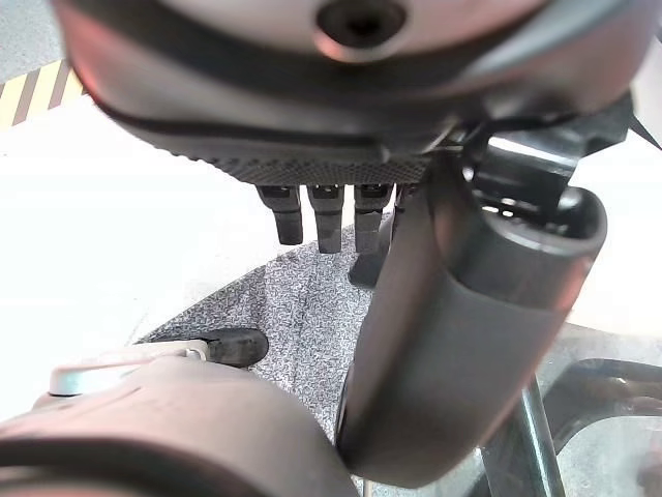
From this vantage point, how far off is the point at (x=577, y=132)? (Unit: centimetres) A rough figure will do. 6
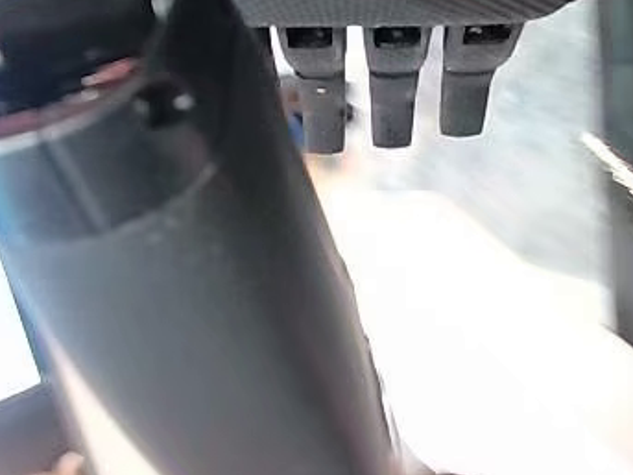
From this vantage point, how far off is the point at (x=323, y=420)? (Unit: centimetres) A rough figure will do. 10
